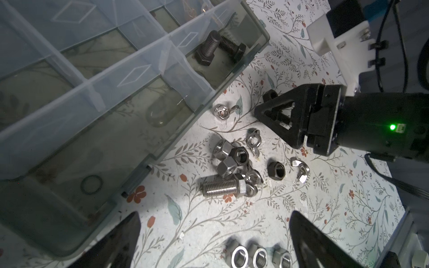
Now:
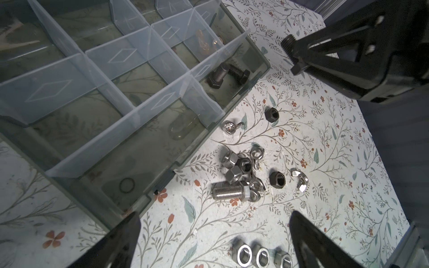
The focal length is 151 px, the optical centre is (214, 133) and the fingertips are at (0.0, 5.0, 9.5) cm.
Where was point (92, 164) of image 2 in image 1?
[39, 159]
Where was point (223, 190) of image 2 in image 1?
[215, 185]
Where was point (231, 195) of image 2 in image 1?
[224, 190]
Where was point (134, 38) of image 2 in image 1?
out of view
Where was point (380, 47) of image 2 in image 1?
out of view
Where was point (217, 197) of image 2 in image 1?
[208, 194]
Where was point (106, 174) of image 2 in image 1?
[61, 172]
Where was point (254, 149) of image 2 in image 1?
[251, 135]
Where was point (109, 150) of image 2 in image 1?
[64, 140]
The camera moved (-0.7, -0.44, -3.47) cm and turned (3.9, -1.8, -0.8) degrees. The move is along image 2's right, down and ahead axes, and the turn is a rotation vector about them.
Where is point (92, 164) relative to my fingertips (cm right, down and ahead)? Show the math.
Same point in image 1: (39, 159)
Lens distortion: small
Corrected for the turn = (39, 159) rotated by (-3.9, 1.8, 0.8) degrees = (47, 166)
Shift in x = 47 - 92 = -45 px
Pixels from centre = 47 - 214 = -167 px
Depth = (focal length × move right - pixels from centre × move ahead) / shift = (151 × (-0.7) - (-167) × (-3.47)) / (-45) = (-105.7 - 579.49) / (-45) = -685.19 / (-45) = 15.2 cm
Right of the camera ≈ -12.3 cm
Down from the camera ≈ 2.9 cm
Offset = (right, down, depth) - fingertips = (-12.3, 2.9, 15.2) - (0.0, 5.0, 9.5) = (-12.3, -2.1, 5.7) cm
If I closed now, would that point be between the fingertips? no
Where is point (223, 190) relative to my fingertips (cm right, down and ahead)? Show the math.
Same point in image 1: (215, 185)
Lens distortion: small
Corrected for the turn = (215, 185) rotated by (-3.9, 1.8, 0.8) degrees = (219, 197)
Shift in y = 197 - 190 = 7 px, too small to triangulate
Estimated depth ≈ 19.9 cm
Right of the camera ≈ 1.2 cm
Down from the camera ≈ 7.0 cm
Offset = (right, down, depth) - fingertips = (1.2, 7.0, 19.9) - (0.0, 5.0, 9.5) = (1.2, 2.0, 10.4) cm
If I closed now, would that point be between the fingertips? no
